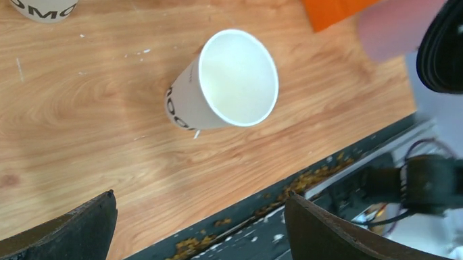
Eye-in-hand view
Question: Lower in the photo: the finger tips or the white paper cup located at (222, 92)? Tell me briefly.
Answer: In the photo, the finger tips appear lower than the white paper cup located at (222, 92).

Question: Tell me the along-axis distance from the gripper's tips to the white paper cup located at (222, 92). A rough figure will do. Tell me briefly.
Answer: Close to 0.16 m.

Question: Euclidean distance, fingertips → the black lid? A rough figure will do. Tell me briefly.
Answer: 0.18 m.

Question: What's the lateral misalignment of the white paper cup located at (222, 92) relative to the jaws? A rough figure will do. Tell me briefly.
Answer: About 0.02 m to the right.

